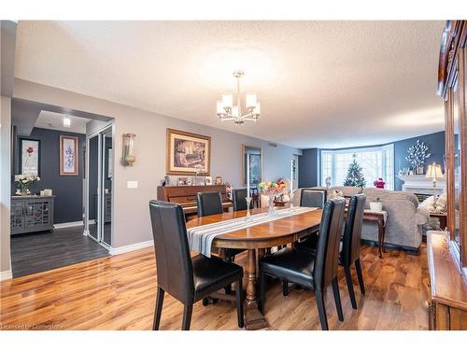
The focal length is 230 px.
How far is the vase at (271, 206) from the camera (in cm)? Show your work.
Endpoints: (271, 196), (270, 215)
True span ≈ 21.7 cm
Span in pixels = √((271 − 270)² + (215 − 196)²) = 19 px
Depth = focal length × true span ÷ span in pixels = 230 × 21.7 ÷ 19 = 262.7 cm
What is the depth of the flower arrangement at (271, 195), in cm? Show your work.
Endpoints: (270, 181), (270, 212)
True span ≈ 32.6 cm
Span in pixels = 212 − 181 = 31 px
Depth = focal length × true span ÷ span in pixels = 230 × 32.6 ÷ 31 = 241.9 cm
